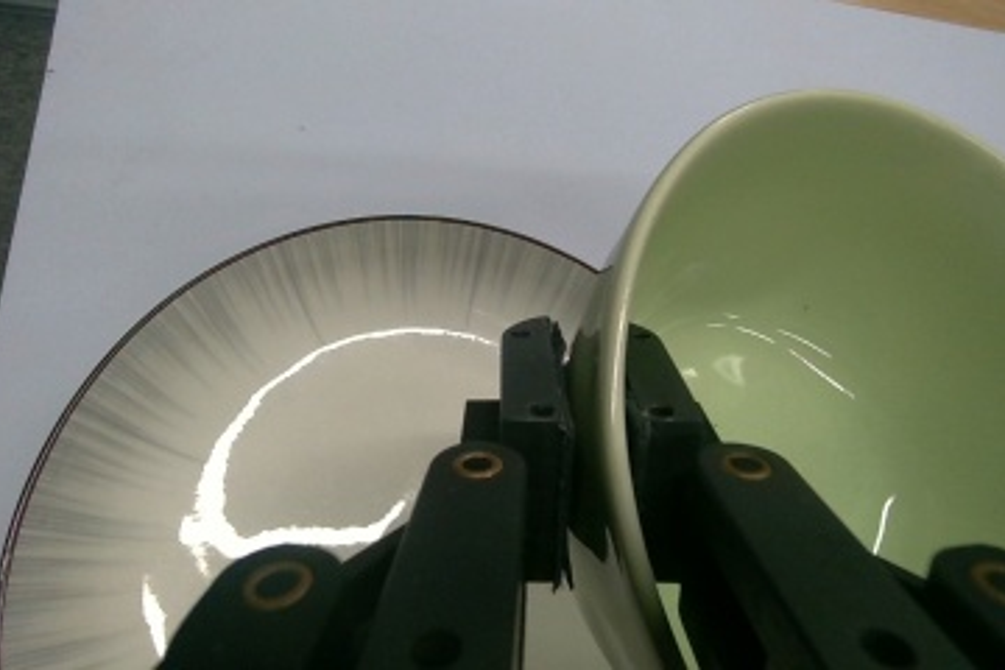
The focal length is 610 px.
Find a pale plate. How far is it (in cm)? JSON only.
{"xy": [255, 425], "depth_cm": 16.5}
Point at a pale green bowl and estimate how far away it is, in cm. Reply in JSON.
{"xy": [861, 277], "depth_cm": 12.6}
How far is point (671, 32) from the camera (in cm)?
32.5
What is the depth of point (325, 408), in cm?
17.4
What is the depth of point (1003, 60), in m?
0.430
